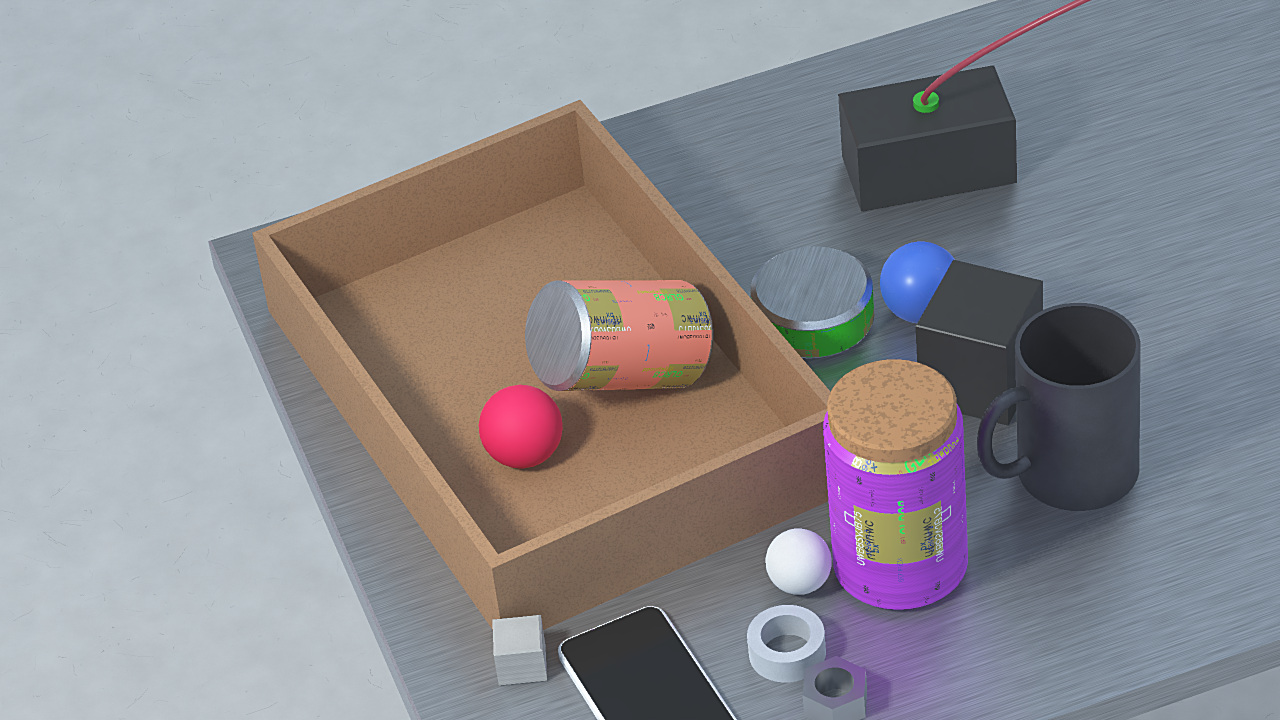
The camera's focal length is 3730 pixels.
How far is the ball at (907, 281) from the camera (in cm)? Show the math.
Real size ≈ 5.3 cm
Opposite edges: (891, 310), (930, 243)
Size in the image = √((930 − 891)² + (310 − 243)²) = 78 px
Depth = focal length × real size / size in the image = 3730 × 5.3 / 78 = 253.4 cm
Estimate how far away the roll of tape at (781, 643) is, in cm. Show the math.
Real size ≈ 4.8 cm
Opposite edges: (748, 643), (824, 643)
Size in the image = 824 − 748 = 76 px
Depth = focal length × real size / size in the image = 3730 × 4.8 / 76 = 235.6 cm
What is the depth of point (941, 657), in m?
2.371
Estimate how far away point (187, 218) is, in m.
3.689
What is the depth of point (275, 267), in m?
2.586
